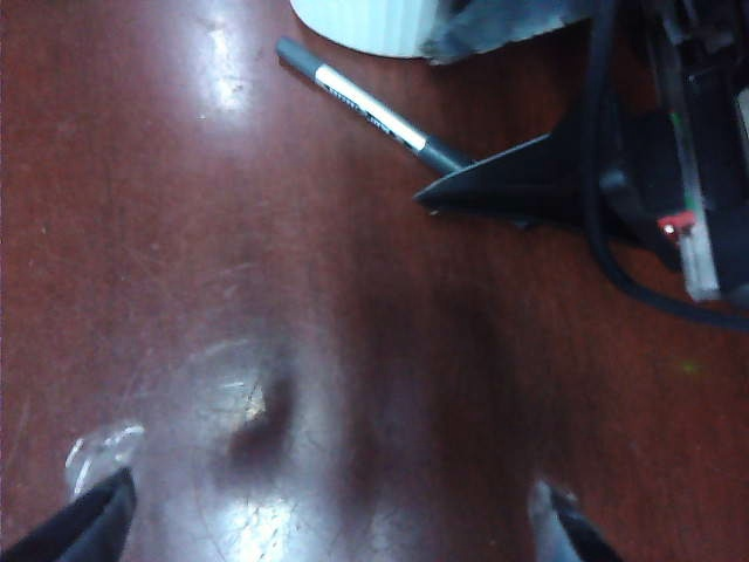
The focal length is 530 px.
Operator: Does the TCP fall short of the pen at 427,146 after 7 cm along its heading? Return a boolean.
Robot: true
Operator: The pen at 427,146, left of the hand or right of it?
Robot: right
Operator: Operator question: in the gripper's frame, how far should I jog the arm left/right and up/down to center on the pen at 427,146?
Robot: right: 2.3 cm, up: 4.0 cm
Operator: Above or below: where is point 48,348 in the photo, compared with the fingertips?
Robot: above
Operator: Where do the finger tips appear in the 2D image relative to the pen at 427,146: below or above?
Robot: below
